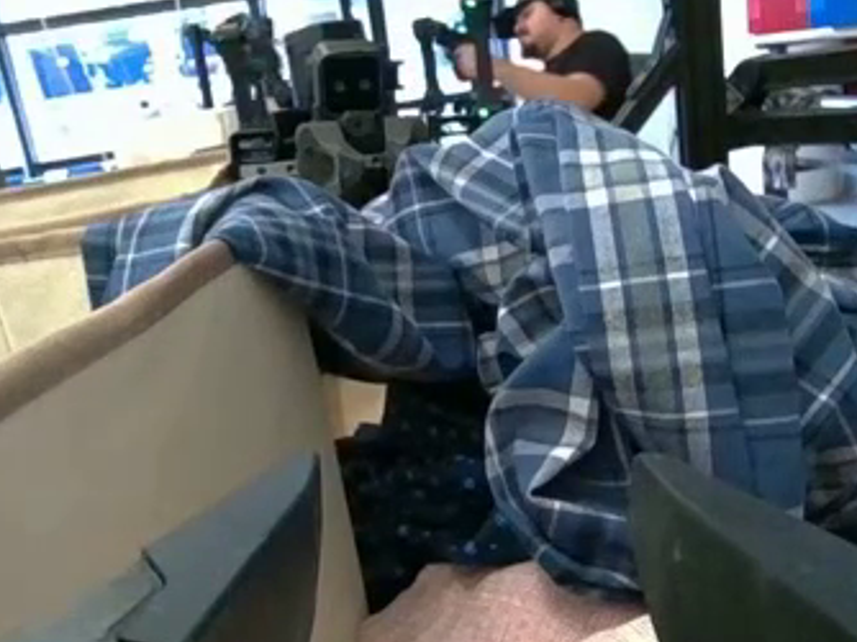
Looking at the image, the plaid shirt at pixel (763, 340) is positioned relative to the navy dotted cloth at pixel (427, 517) in this vertical direction: up.
Horizontally, the plaid shirt at pixel (763, 340) falls on this side of the gripper in the photo: right
If the robot picked up the plaid shirt at pixel (763, 340), it would carry it to the navy dotted cloth at pixel (427, 517) by moving it to the left in the frame.
